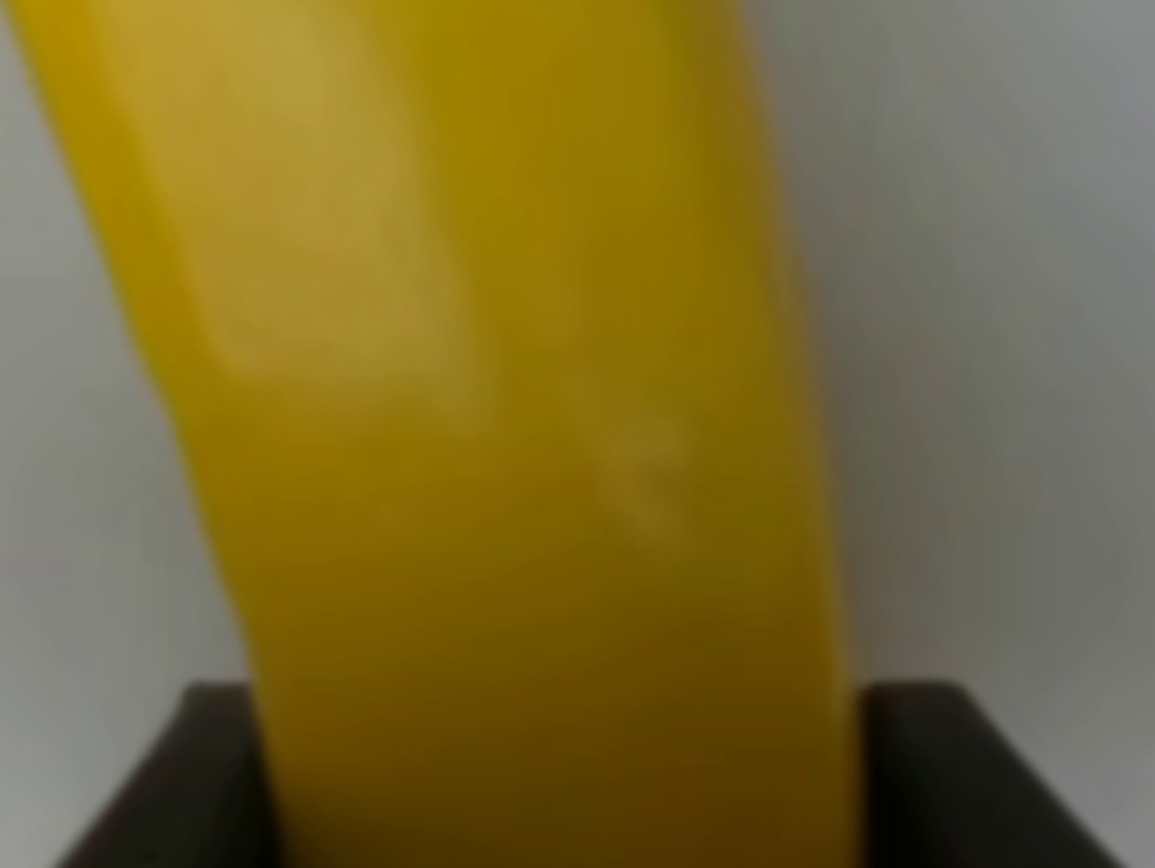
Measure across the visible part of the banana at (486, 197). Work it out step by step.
Real span ≈ 2.9 cm
Edge pixels: (127, 311), (758, 112)
Span in the image = √((758 − 127)² + (311 − 112)²) = 662 px
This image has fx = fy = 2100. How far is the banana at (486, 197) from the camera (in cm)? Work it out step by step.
Depth = focal length × real span / span in the image = 2100 × 2.9 / 662 = 9.2 cm
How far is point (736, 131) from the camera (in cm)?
9.2
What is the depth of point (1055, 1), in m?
0.130
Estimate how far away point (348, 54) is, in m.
0.086
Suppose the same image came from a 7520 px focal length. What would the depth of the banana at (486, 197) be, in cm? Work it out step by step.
Depth = focal length × real span / span in the image = 7520 × 2.9 / 662 = 32.9 cm
